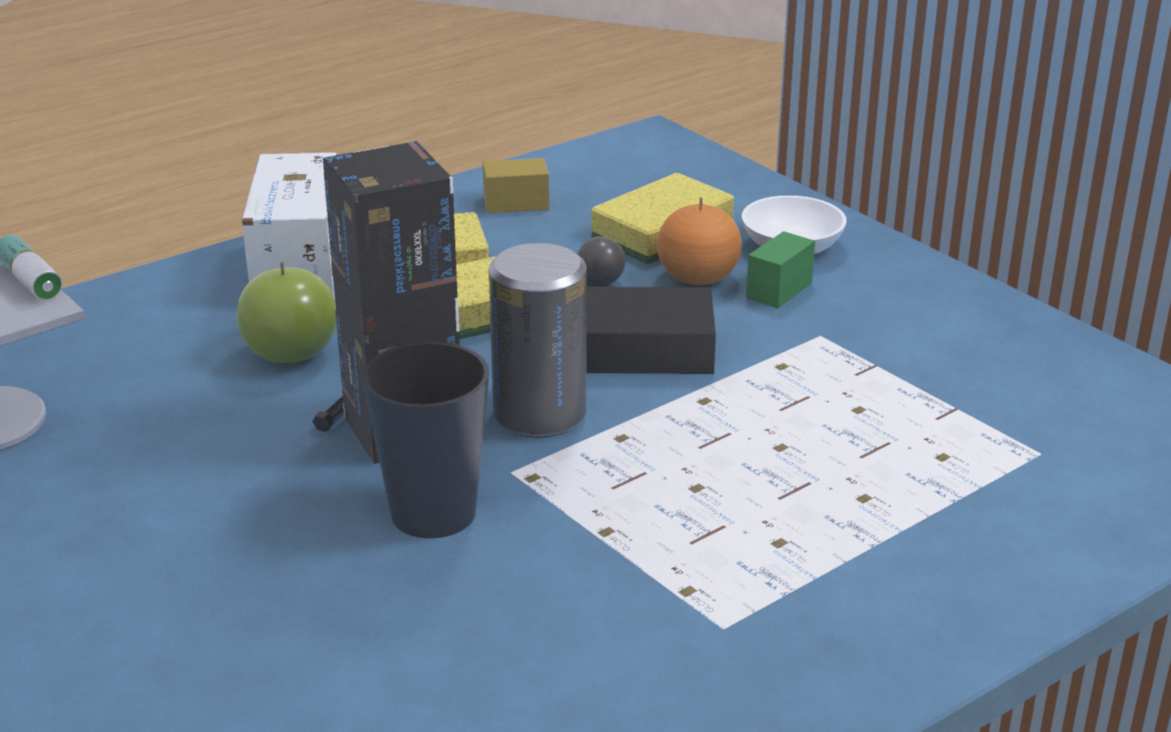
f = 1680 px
what depth is the spot at (188, 16) at
Answer: 439 centimeters or so.
How far away does the spot at (208, 610) sit from the point where this was shot?
Answer: It's 100 centimeters away.
Between the block at (780, 269) and the spot at (647, 323), what's the distance?
Answer: That's roughly 14 centimeters.
Tell me the distance from the viewpoint to the box at (288, 216).
Answer: It's roughly 129 centimeters from the lens.
Is the bowl at (794, 220) set back farther from the camera than the can at (538, 339)? Yes or no?
Answer: Yes
So how far away from us is the block at (780, 269) in this picture?
Answer: It's 131 centimeters away.
How far into the scene is the spot at (647, 323), counting from the camera?
Answer: Looks like 124 centimeters.
From where this photo was taken, how far away is the spot at (378, 185)?
Answer: That's 105 centimeters.
